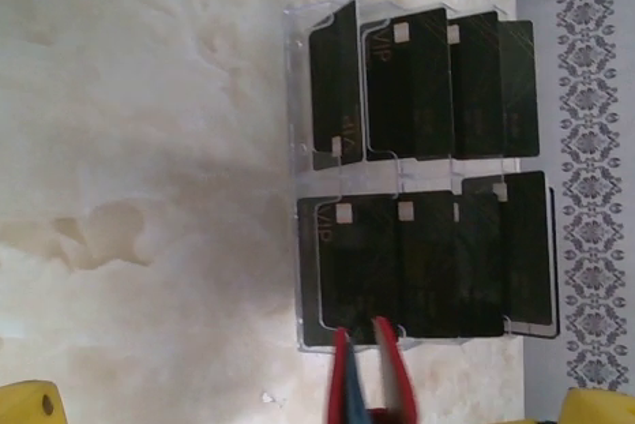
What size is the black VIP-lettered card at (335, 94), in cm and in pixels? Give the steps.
Actual size ≈ 8.1 cm
Edges: (332, 16), (338, 163)
Apparent size = √((338 - 332)² + (163 - 16)²) = 147 px
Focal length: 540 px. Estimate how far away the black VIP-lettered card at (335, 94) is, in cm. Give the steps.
Depth = focal length · actual size / apparent size = 540 · 8.1 / 147 = 29.8 cm
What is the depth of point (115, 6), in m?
0.221
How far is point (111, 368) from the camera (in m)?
0.213
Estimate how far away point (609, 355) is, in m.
0.667
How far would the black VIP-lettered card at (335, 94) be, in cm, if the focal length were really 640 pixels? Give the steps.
Depth = focal length · actual size / apparent size = 640 · 8.1 / 147 = 35.3 cm
